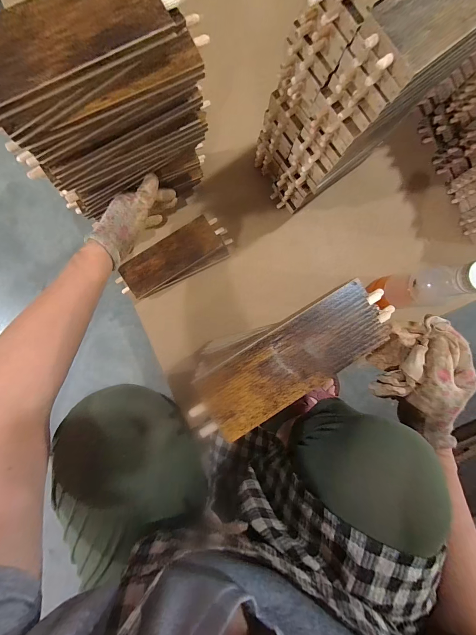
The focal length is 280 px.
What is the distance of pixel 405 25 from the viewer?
0.238m

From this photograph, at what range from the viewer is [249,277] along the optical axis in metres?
0.519

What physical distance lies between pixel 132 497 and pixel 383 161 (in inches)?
26.59

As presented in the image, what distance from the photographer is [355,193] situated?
547 mm

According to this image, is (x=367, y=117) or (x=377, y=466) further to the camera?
(x=367, y=117)

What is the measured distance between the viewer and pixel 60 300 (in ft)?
1.010

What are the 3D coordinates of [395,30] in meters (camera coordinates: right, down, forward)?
(0.133, -0.241, 0.238)

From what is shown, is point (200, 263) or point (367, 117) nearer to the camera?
point (367, 117)

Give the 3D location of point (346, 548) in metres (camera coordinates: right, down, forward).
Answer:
(0.094, 0.200, 0.245)

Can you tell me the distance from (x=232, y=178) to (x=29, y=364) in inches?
17.30

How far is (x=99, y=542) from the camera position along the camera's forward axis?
27.4cm

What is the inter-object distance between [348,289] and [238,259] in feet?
0.930

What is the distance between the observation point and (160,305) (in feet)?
1.708

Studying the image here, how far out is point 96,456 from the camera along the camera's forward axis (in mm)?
262

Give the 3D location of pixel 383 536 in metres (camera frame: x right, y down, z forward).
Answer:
(0.120, 0.182, 0.235)

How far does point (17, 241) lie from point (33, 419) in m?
0.536

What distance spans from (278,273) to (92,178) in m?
0.325

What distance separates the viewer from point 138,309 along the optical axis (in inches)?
20.21

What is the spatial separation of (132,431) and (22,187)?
2.085 feet

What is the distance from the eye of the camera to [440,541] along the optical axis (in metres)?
0.246

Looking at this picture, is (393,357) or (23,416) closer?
(23,416)

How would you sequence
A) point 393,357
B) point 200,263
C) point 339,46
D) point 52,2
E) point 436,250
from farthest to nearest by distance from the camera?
point 436,250, point 200,263, point 393,357, point 339,46, point 52,2

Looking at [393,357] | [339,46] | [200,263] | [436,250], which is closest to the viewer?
[339,46]
